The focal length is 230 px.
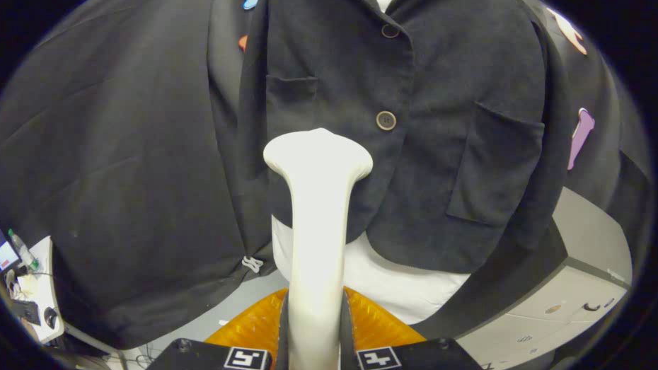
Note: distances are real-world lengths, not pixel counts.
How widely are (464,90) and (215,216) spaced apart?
1.116m

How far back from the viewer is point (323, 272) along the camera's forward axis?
0.115 meters

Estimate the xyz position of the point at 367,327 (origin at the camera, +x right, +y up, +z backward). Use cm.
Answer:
(1.9, -7.7, -8.7)

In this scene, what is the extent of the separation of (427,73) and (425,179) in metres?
0.127

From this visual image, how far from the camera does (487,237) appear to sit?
0.201 m

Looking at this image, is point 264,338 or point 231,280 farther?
point 231,280

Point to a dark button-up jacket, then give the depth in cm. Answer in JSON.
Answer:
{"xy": [439, 83], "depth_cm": 18.5}

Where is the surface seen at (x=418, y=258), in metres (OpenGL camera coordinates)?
(0.104, -0.095, -0.234)

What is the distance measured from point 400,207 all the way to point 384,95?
0.139m

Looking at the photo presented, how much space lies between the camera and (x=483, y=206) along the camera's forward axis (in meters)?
0.194

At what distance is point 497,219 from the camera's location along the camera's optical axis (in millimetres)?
190

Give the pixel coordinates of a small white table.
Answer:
(37, 288)

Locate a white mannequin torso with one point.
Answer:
(396,280)

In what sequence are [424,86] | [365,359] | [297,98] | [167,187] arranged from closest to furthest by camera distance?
[365,359], [424,86], [297,98], [167,187]

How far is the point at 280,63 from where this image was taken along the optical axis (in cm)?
23.8

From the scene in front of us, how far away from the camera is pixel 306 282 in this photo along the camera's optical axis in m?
0.111

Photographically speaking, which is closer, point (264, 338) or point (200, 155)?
point (264, 338)

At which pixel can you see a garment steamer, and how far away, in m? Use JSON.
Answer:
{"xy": [315, 223], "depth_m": 0.131}

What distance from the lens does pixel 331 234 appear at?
12.9 centimetres

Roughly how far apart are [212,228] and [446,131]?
3.660 ft

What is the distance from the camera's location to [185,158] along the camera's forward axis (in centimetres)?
76.9
